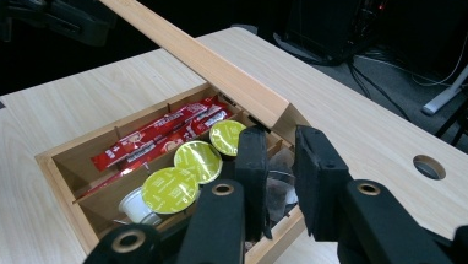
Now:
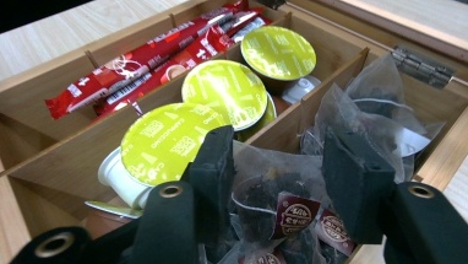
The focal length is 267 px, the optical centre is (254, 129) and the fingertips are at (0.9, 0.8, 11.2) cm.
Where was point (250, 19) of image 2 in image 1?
[217, 111]
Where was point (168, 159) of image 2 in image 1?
[167, 199]
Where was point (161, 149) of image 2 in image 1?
[163, 193]
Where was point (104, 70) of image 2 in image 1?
[128, 142]
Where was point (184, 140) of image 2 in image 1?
[175, 189]
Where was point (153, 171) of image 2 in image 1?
[159, 205]
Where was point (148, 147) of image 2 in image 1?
[156, 192]
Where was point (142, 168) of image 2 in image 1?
[153, 203]
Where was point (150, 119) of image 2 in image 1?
[156, 176]
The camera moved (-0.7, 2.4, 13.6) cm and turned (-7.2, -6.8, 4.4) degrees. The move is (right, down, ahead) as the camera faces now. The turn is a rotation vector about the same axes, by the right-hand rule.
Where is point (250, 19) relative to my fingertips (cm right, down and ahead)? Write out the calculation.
In image 1: (217, 111)
Lens distortion: small
Corrected for the turn = (217, 111) rotated by (7.2, 6.8, -4.4) degrees = (246, 79)
Parallax in y = 79 - 19 = 60 px
Pixels from centre = 79 - 129 = -50 px
Depth = (focal length * move down - pixels from centre * move ahead) / parallax = (267 * 2.4 - (-50) * 13.6) / 60 = (640.8 - (-680)) / 60 = 1320.8 / 60 = 22.0 cm
Right of the camera ~ -0.4 cm
Down from the camera ~ -9.2 cm
Offset = (right, down, depth) - fingertips = (-0.4, -9.2, 22.0) - (0.9, 0.8, 11.2) = (-1.3, -10.0, 10.8) cm
Is that point where the fingertips would close? no
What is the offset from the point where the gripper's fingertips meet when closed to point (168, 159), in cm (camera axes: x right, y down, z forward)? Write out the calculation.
In image 1: (167, 199)
Lens distortion: small
Corrected for the turn = (167, 199) rotated by (7.2, 6.8, -4.4) degrees = (207, 167)
Parallax in x = 207 - 168 = 39 px
Pixels from centre = 207 - 254 = -47 px
Depth = (focal length * move right - pixels from centre * move ahead) / parallax = (267 * (-0.7) - (-47) * 13.6) / 39 = (-186.9 - (-639.2)) / 39 = 452.3 / 39 = 11.6 cm
Right of the camera = (x - centre x) * depth / focal length = (168 - 254) * 11.6 / 267 = -3.7 cm
Down from the camera = (y - centre y) * depth / focal length = (159 - 129) * 11.6 / 267 = 1.3 cm
Offset = (right, down, depth) - fingertips = (-3.7, 1.3, 11.6) - (0.9, 0.8, 11.2) = (-4.6, 0.5, 0.4) cm
Is that point where the fingertips would close? maybe
